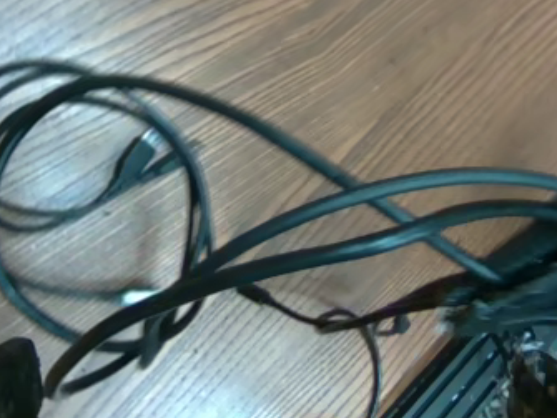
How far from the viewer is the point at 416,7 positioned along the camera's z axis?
472 mm

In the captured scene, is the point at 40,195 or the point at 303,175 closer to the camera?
the point at 40,195

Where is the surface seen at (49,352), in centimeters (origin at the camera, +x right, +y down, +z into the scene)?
(-14.4, 8.9, 34.3)

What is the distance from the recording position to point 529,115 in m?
0.538

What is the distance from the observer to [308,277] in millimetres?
426

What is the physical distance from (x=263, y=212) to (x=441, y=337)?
208mm

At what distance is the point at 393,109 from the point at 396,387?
237 mm

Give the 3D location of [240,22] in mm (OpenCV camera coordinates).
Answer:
(-29, -139, 397)

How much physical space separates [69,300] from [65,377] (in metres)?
0.048

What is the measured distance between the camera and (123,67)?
1.183 ft

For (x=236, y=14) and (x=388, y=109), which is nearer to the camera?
(x=236, y=14)

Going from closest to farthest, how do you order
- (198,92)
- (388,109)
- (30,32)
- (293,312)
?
1. (30,32)
2. (198,92)
3. (293,312)
4. (388,109)

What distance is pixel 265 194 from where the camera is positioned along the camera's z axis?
408 mm

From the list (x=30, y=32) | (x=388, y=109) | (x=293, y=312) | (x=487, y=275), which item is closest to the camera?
(x=487, y=275)

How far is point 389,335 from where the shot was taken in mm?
462

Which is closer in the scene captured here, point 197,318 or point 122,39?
point 122,39

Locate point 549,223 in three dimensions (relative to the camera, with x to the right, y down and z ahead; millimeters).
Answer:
(87, 5, 173)

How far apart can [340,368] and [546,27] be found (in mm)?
406

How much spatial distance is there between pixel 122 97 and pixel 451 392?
359mm

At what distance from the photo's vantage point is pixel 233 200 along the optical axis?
397 mm

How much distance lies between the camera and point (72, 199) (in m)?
0.348

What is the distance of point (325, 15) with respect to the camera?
430 millimetres

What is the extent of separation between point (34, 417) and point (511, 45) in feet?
1.793
